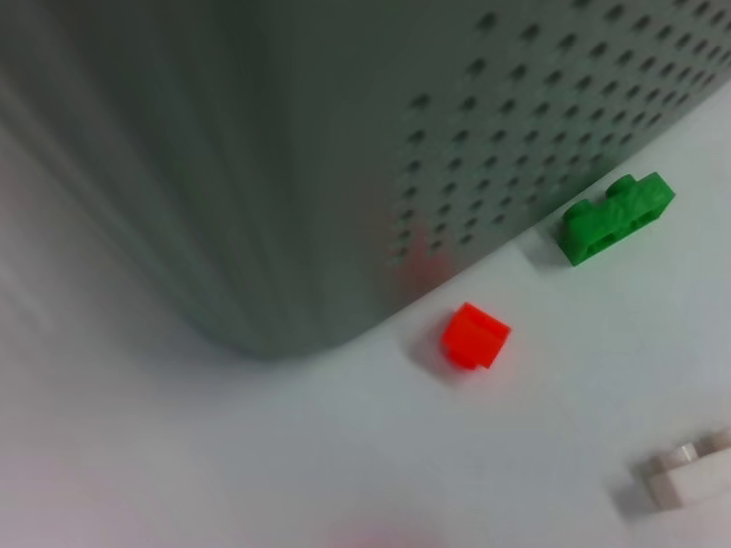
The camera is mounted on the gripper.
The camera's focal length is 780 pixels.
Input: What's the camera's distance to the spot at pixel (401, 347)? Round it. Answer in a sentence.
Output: Along the camera's viewing axis, the spot at pixel (401, 347) is 23 cm out.
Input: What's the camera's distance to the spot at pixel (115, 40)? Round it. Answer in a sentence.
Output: Seen from the camera, the spot at pixel (115, 40) lies at a depth of 8 cm.
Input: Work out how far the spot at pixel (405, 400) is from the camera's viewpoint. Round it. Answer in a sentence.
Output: The spot at pixel (405, 400) has a depth from the camera of 22 cm.
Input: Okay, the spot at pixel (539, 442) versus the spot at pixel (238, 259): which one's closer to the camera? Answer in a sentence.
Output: Out of the spot at pixel (539, 442) and the spot at pixel (238, 259), closest to the camera is the spot at pixel (238, 259).
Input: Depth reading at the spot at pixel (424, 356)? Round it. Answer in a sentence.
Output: The photo places the spot at pixel (424, 356) at a depth of 23 cm.
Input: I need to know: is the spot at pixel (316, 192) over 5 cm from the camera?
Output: yes
